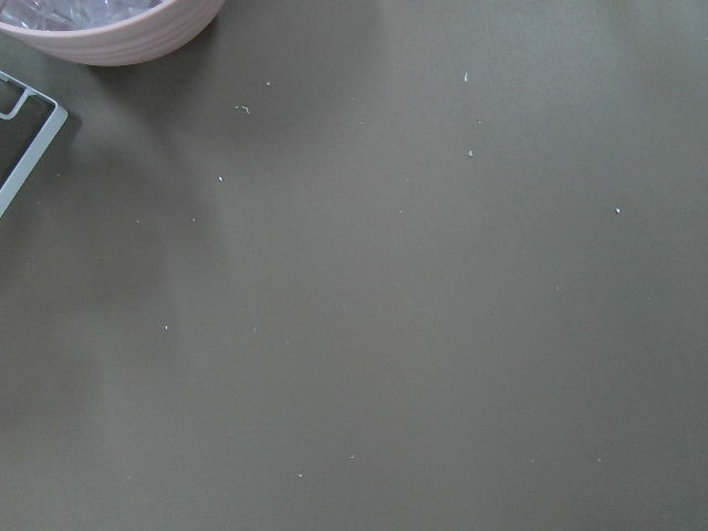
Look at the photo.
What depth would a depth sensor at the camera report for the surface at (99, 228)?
36.1 cm.
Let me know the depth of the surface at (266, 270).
35.9 cm.
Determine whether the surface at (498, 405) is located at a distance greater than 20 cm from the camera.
Yes.
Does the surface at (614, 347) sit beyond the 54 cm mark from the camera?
No.
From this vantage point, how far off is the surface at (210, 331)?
35.2 cm.
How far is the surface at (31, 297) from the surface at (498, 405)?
32.8 cm.
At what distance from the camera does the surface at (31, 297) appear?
35.3 cm.
